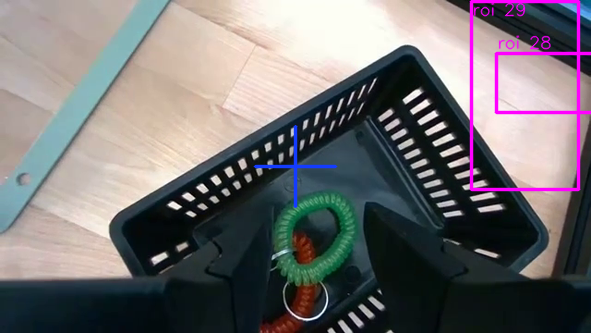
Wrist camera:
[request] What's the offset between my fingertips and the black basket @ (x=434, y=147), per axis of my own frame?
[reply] Travel 6.4 cm right, 0.9 cm up and 5.7 cm forward.
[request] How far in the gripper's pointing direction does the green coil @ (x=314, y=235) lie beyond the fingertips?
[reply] Something like 5.2 cm.
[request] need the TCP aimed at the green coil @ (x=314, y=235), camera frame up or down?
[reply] Head down to aim at the green coil @ (x=314, y=235).
